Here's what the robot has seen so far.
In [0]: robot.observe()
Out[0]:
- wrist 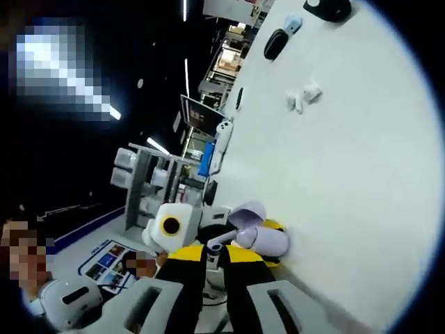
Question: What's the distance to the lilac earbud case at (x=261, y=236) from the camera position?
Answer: about 9.8 centimetres

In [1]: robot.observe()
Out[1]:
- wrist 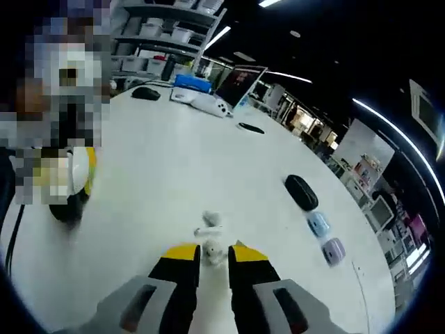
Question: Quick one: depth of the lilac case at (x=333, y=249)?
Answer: about 15.8 centimetres

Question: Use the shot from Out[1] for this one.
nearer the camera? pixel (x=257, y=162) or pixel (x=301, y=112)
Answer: pixel (x=257, y=162)

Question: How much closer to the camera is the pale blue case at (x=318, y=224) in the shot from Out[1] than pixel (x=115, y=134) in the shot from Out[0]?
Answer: 211.7 centimetres

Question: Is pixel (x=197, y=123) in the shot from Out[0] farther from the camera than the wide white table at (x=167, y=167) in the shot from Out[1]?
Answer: yes

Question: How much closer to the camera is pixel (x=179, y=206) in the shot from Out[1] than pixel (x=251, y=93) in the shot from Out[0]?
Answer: 22.1 centimetres

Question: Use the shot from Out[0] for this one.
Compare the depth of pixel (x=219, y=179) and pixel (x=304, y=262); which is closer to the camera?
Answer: pixel (x=304, y=262)

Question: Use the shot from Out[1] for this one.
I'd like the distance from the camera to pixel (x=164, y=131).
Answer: about 26.5 centimetres

